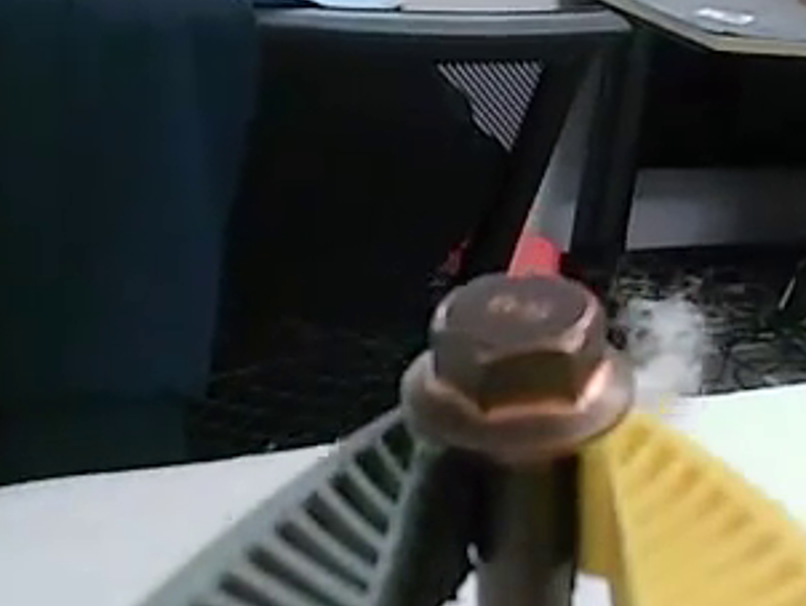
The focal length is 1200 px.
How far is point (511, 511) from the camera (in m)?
0.114
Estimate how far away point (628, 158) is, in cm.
274.1
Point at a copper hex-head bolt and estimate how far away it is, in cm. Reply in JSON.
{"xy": [516, 383], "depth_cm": 10.7}
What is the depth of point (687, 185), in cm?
293.6
